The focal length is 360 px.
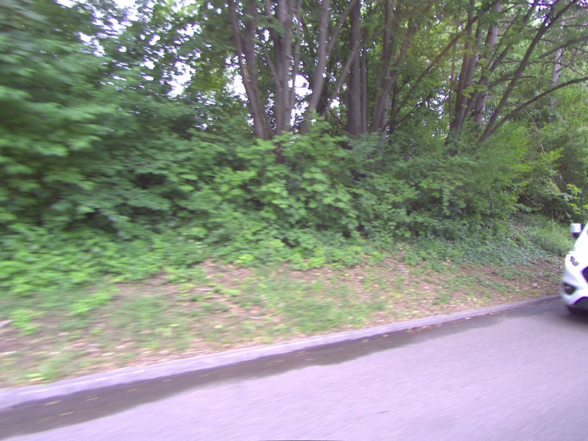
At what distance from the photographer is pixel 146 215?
6059 millimetres

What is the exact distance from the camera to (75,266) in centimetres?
458

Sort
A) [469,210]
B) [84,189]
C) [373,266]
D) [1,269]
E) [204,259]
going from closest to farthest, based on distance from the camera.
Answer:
[1,269]
[84,189]
[204,259]
[373,266]
[469,210]

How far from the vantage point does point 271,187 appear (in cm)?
636

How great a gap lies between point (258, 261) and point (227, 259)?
20.1 inches

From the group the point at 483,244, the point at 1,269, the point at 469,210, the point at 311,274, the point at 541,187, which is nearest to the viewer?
the point at 1,269

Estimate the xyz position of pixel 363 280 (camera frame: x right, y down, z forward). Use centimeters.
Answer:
(120, 100, 620)

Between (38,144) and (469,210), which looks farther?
(469,210)

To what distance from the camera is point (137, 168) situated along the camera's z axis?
5323 mm

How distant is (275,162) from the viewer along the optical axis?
783 centimetres

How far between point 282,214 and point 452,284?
11.4ft

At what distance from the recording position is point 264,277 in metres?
5.51

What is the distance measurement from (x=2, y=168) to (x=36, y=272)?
4.05 ft

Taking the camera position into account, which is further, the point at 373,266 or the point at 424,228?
the point at 424,228

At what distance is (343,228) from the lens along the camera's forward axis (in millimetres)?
7883

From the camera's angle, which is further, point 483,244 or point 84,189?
point 483,244

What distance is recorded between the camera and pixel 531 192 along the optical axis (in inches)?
499

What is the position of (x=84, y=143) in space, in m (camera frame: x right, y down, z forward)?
(-2.37, -0.84, 4.17)

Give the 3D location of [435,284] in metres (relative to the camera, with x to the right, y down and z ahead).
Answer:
(2.63, 1.15, 6.65)

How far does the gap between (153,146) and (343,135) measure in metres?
3.27

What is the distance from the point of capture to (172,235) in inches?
227

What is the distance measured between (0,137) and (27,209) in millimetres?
1285

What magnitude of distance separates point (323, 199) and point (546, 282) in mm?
5608
